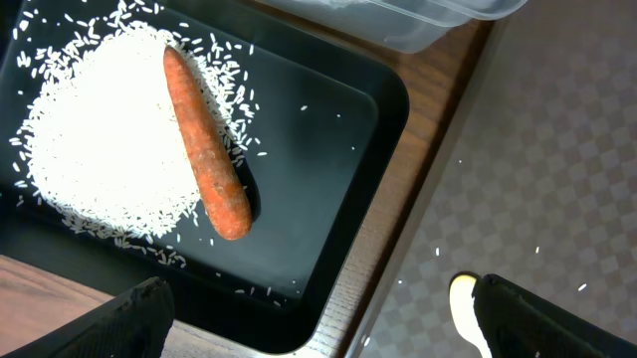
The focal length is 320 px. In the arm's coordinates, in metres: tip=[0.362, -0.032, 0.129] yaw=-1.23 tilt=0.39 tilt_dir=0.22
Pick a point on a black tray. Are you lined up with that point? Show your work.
Black tray: pixel (317, 175)
Going straight down, the gripper lands at: (310, 214)
Offset right in the picture ≈ 0.004 m
Offset up in the picture ≈ 0.027 m
Picture right, in the arm's axes = (cos(yaw), sin(yaw)) = (cos(-1.23), sin(-1.23)) = (0.334, -0.942)
Picture up, in the arm's axes = (-sin(yaw), cos(yaw)) = (0.942, 0.334)
Move = offset right × picture right + offset up × picture up = 0.004 × (0.334, -0.942) + 0.027 × (0.942, 0.334) = (0.027, 0.005) m
New position = tip + move = (0.362, -0.032) + (0.027, 0.005) = (0.389, -0.027) m
Length of the move = √(0.027² + 0.005²) = 0.027 m
Lined up (within 0.02 m)? 0.027 ≥ 0.02, so no
